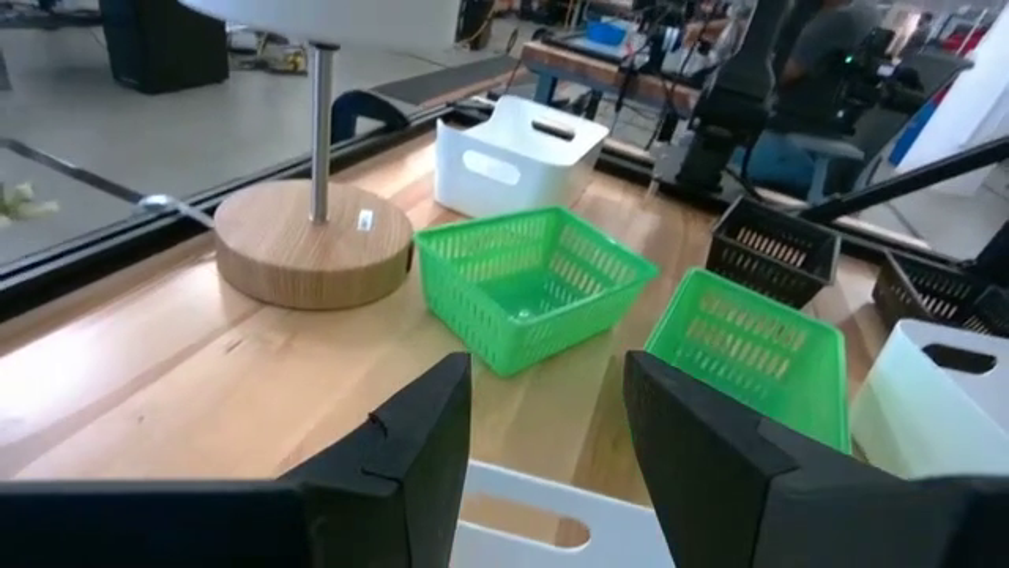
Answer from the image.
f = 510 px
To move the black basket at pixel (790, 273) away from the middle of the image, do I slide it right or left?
right
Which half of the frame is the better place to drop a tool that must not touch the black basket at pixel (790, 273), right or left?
left
